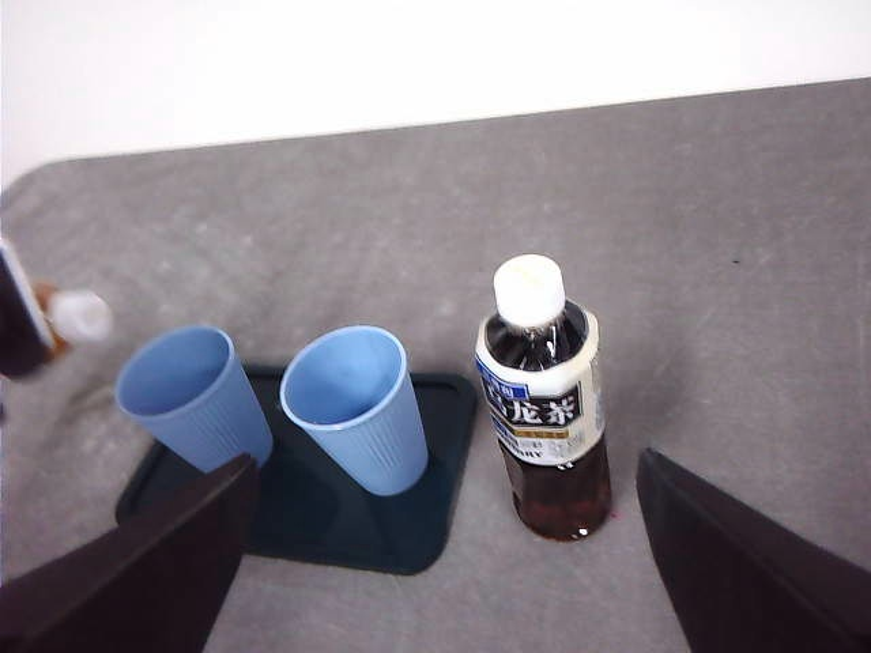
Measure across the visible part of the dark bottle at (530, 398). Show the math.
Physical span ≈ 5.6 cm
Edges: (488, 402), (600, 394)
Span in pixels = √((600 − 488)² + (402 − 394)²) = 112 px
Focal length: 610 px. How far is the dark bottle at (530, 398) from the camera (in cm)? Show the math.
Distance = focal length × physical span / span in pixels = 610 × 5.6 / 112 = 30.5 cm
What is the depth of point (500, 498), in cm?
42.5
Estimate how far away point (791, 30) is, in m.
0.643
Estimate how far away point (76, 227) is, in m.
0.804
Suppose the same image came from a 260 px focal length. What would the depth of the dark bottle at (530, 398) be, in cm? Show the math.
Distance = focal length × physical span / span in pixels = 260 × 5.6 / 112 = 13.0 cm
